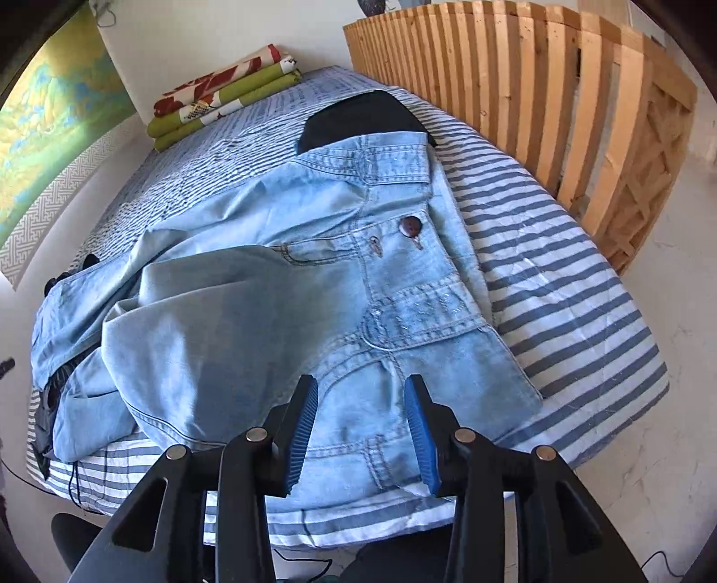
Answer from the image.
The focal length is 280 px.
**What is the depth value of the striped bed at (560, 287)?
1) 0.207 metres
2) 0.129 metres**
1

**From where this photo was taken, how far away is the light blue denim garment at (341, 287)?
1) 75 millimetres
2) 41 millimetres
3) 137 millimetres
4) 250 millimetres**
4

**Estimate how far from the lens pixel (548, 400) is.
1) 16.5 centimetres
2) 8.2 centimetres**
1

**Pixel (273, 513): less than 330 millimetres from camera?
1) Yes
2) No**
1

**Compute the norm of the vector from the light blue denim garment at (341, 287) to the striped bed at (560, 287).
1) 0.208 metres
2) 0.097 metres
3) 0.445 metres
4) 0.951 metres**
1

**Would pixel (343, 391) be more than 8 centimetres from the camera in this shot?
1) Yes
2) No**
1

